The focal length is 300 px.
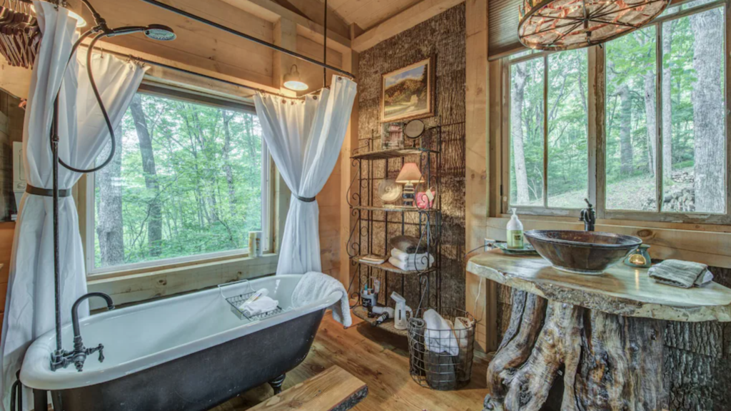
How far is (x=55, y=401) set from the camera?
1.12m

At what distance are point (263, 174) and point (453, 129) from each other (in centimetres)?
163

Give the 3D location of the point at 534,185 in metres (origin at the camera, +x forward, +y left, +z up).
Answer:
(1.97, -1.11, 0.13)

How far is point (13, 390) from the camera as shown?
1.22 m

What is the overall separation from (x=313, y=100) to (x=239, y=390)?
6.66ft

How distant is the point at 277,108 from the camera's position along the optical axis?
241 centimetres

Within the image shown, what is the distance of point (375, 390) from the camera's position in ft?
5.74

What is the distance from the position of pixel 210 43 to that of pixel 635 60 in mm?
2712

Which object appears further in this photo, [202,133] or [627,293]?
[202,133]

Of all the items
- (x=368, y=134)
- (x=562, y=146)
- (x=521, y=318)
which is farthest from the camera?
(x=368, y=134)

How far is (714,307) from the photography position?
846 mm

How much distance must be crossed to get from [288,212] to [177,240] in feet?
2.70

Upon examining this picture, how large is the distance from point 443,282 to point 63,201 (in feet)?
7.67

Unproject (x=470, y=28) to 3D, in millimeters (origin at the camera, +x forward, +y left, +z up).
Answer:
(2115, -743, 1247)

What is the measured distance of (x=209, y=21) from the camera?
4.89 feet

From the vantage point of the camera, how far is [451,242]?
2295 millimetres

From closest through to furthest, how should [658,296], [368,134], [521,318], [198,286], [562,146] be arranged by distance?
[658,296]
[521,318]
[562,146]
[198,286]
[368,134]

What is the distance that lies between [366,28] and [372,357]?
286cm

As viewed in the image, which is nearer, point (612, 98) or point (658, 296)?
point (658, 296)

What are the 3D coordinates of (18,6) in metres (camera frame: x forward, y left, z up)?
(1.47, 1.70, 0.98)

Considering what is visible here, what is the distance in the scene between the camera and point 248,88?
7.38 ft

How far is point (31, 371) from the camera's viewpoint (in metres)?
1.04

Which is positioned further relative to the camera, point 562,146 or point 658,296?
point 562,146
